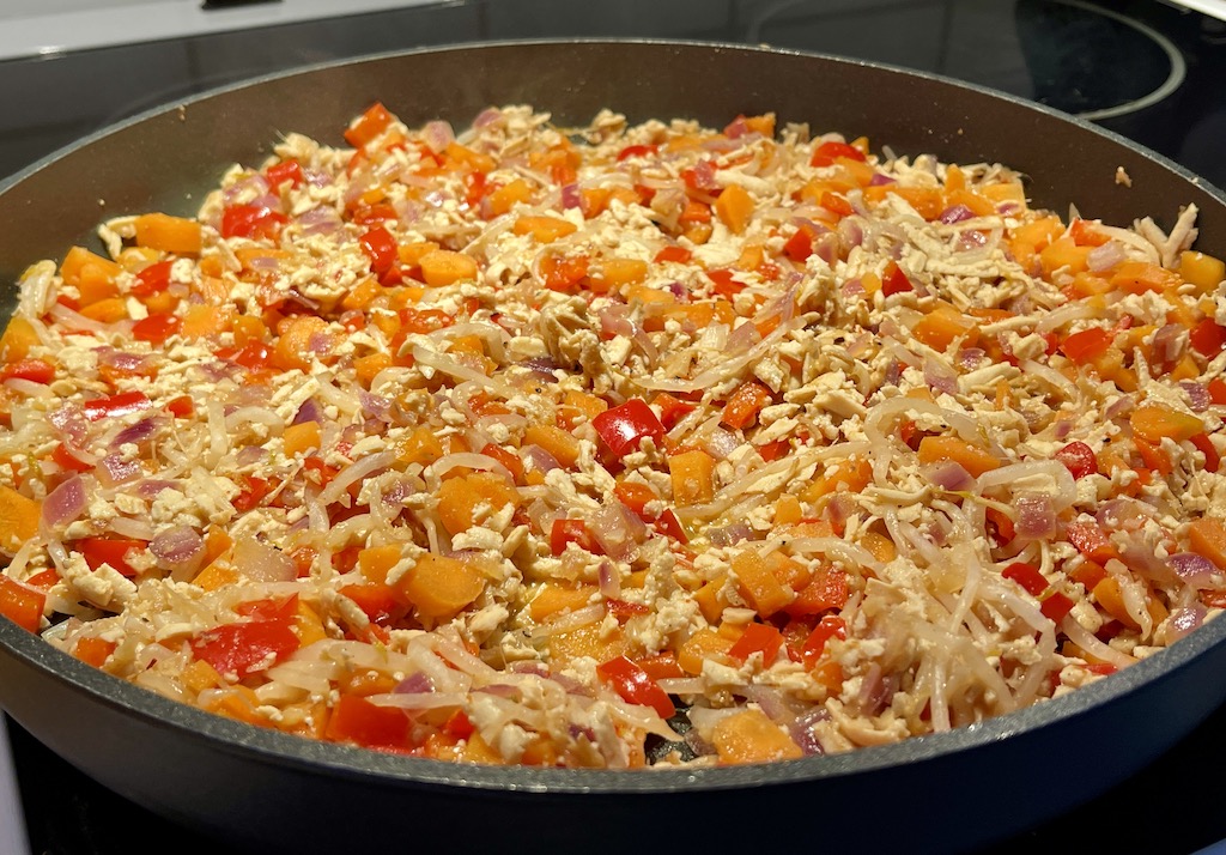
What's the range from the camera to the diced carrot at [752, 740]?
The estimated depth of the diced carrot at [752, 740] from the camera is 12.2 inches.
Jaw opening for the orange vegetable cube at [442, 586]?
The real-world width of the orange vegetable cube at [442, 586] is close to 0.7 inches.
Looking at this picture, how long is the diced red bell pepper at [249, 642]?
End to end, the diced red bell pepper at [249, 642] spans about 0.8 inches.
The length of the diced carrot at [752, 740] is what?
The longest side of the diced carrot at [752, 740] is approximately 0.7 inches.
